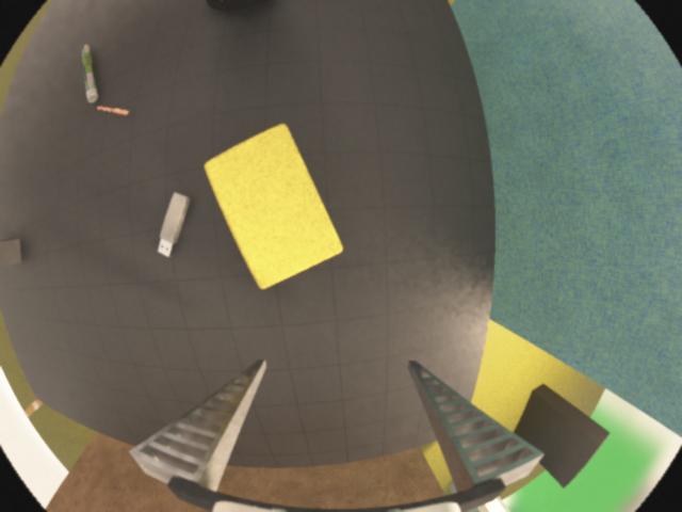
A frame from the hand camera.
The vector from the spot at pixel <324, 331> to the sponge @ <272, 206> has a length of 11.2 cm.
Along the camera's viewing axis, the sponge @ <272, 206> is 13.5 cm out.
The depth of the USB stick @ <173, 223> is 15.6 cm.
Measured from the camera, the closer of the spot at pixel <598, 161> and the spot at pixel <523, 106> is the spot at pixel <598, 161>.
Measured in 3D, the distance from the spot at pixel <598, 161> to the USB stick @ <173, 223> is 60.2 cm.
